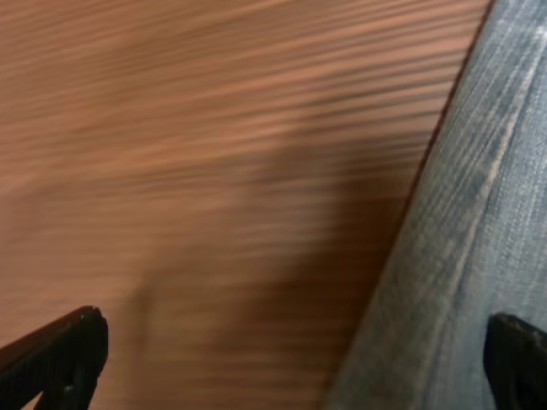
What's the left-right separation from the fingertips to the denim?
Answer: Right: 6.2 cm
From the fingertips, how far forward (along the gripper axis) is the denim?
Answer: 1.3 cm
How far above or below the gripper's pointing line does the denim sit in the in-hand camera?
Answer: Up: 1.8 cm
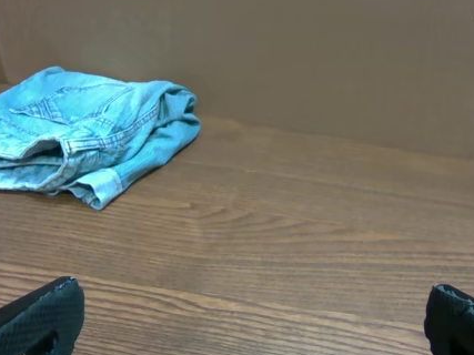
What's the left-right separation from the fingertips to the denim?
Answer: Left: 18.3 cm
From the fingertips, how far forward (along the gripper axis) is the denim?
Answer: 26.3 cm
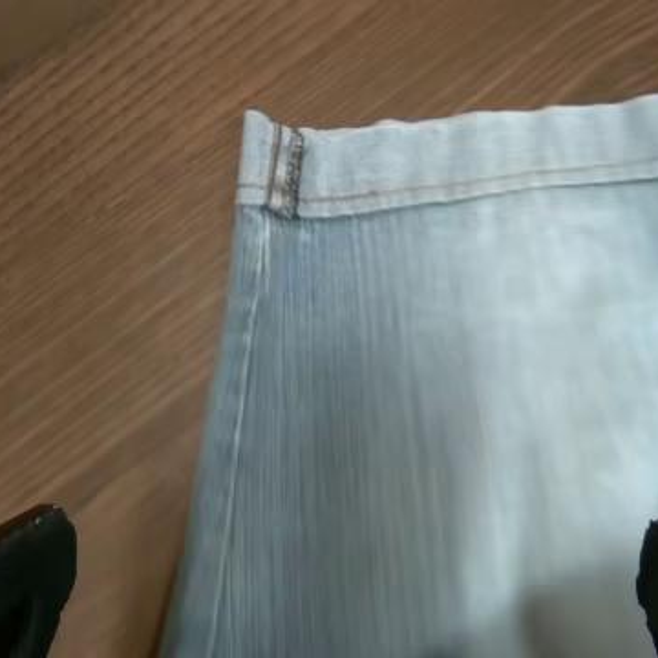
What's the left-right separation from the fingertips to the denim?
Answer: Right: 7.0 cm
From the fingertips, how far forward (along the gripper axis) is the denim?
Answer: 10.5 cm
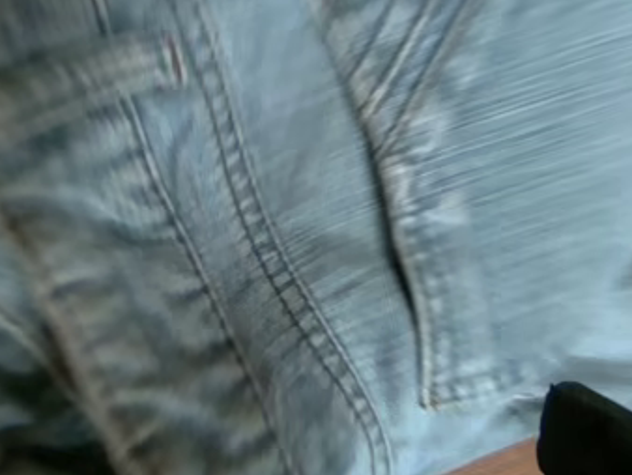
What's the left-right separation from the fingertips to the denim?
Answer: Right: 1.3 cm
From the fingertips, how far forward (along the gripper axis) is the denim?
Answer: 8.5 cm
